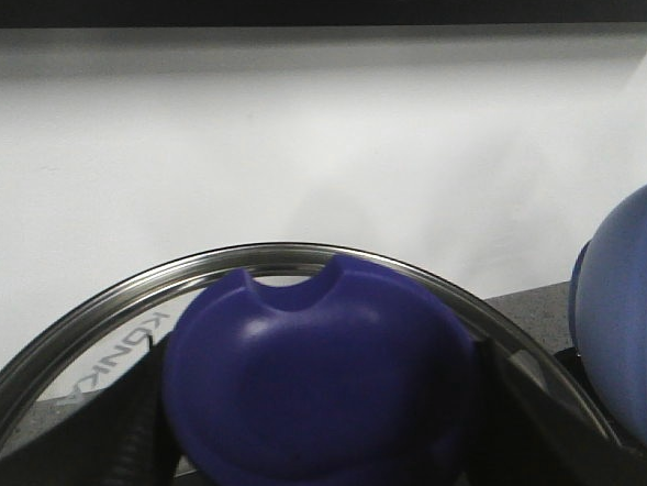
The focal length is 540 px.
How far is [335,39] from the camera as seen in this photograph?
361 millimetres

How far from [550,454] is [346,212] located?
375mm

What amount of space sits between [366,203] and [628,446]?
0.244 m

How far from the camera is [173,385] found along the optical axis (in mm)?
94

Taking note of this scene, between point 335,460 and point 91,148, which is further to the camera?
point 91,148

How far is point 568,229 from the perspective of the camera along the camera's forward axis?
1.847ft

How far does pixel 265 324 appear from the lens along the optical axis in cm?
11.3

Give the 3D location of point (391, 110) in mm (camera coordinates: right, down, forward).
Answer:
(52, -101, 407)

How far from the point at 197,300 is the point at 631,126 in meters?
0.525

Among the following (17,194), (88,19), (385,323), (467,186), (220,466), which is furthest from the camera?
(467,186)

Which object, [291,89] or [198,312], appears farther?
[291,89]

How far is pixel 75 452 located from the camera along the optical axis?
0.071m

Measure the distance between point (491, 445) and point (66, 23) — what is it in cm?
25.1

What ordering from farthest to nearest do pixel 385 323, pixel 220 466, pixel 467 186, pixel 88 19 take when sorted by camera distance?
pixel 467 186
pixel 88 19
pixel 385 323
pixel 220 466

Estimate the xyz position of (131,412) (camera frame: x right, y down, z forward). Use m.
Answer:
(-0.028, 0.025, 0.081)

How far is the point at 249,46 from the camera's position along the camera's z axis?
343mm

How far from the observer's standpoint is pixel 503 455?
0.090m

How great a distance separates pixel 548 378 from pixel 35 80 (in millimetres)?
303

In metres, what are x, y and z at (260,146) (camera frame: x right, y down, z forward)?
(-0.045, -0.069, 0.384)

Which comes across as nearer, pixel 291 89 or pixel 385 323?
pixel 385 323

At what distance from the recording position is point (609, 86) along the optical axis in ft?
1.555

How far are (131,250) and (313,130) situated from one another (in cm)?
15.7

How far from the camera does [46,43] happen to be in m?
0.301
